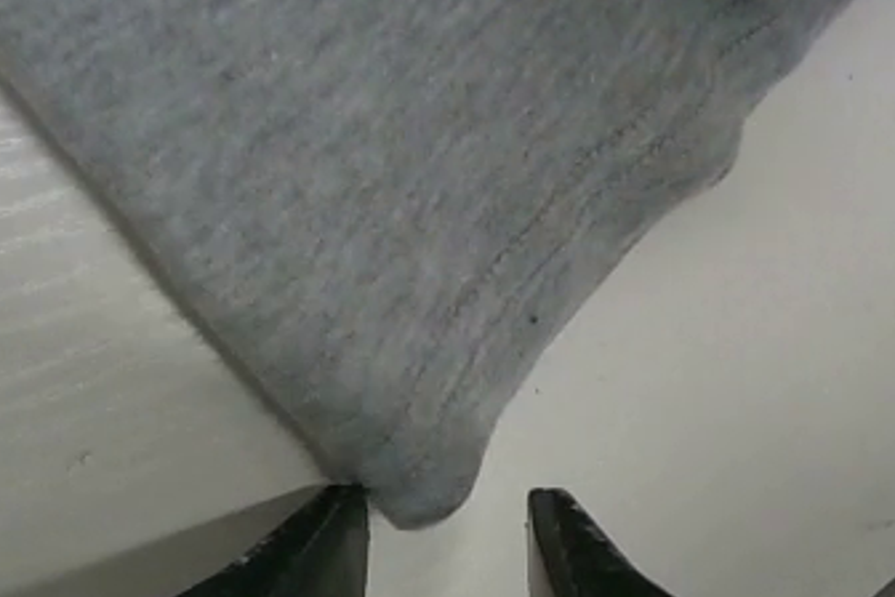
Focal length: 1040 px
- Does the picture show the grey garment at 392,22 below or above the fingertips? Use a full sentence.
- The grey garment at 392,22 appears above the fingertips in the picture.
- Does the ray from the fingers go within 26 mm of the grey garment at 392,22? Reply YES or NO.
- NO
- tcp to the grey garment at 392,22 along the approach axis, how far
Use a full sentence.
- The axial distance from the jaws to the grey garment at 392,22 is 4.6 cm.
